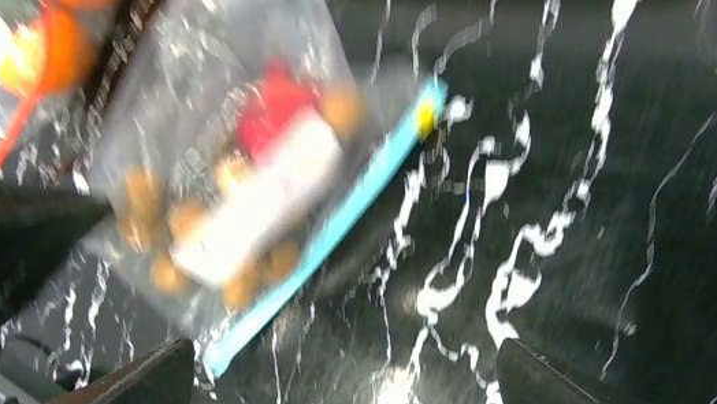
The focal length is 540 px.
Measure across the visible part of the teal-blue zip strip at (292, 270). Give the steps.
Actual size ≈ 23.9 cm
Endpoints: (210, 370), (445, 88)
Size in the image = √((445 - 210)² + (370 - 88)²) = 367 px
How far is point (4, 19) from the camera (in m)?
0.401
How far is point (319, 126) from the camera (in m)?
0.329
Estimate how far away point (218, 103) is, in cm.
39.7
